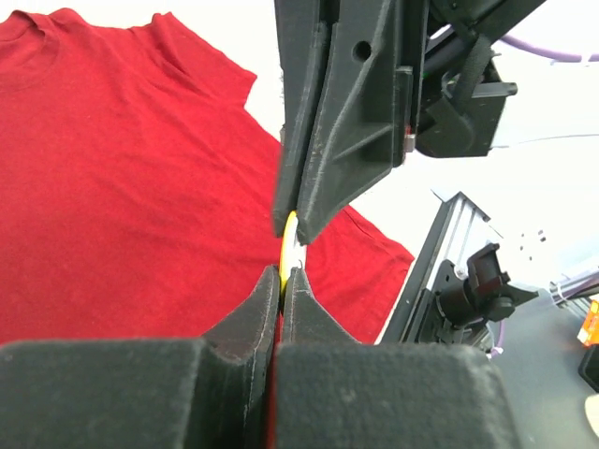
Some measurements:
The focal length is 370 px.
Query: Camera-to-pixel column 439, row 325 range? Use a full sentence.
Result: Measured from the camera, pixel column 439, row 325 is 56.1 cm away.
Query: How far back from the lens is pixel column 168, row 171? Use a full sentence.
Result: Pixel column 168, row 171 is at a depth of 47.1 cm.
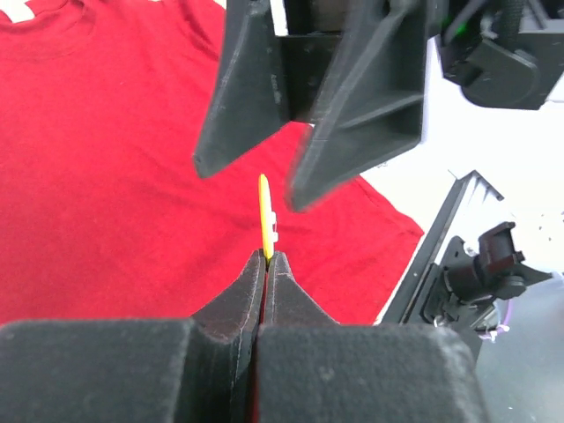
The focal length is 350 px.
Query: Camera-to-pixel column 327, row 92 range? Use a full sentence.
Result: Measured from the camera, pixel column 327, row 92 is 13.5 cm away.
Query: How far back from the lens is pixel column 176, row 82? Use a full sentence.
Result: Pixel column 176, row 82 is at a depth of 49.9 cm.
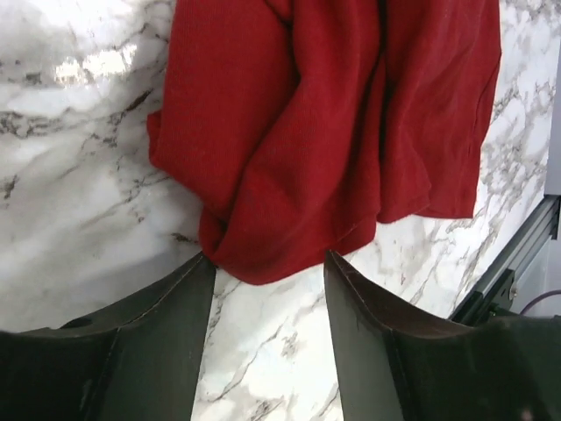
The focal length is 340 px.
Query: Camera-to-pixel column 509, row 159 range? Use a full sentence.
Result: Measured from the camera, pixel column 509, row 159 is 41.8 cm away.
Query: How far back from the lens is pixel column 21, row 165? Use a full sentence.
Result: Pixel column 21, row 165 is at a depth of 11.0 cm.
